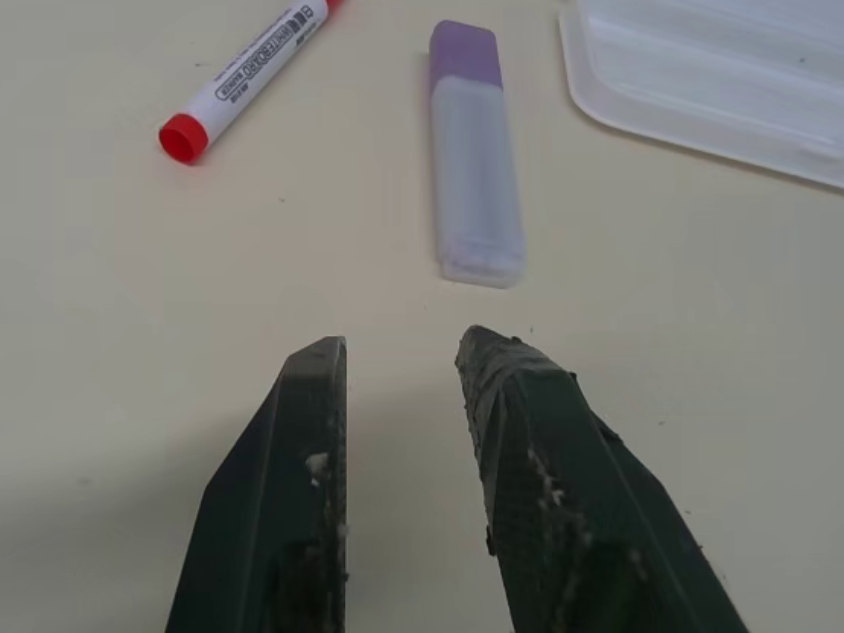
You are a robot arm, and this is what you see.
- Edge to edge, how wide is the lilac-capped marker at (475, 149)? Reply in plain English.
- Measured across, the lilac-capped marker at (475, 149) comes to 28 mm.
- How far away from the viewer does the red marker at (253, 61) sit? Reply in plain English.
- The red marker at (253, 61) sits 205 mm from the camera.
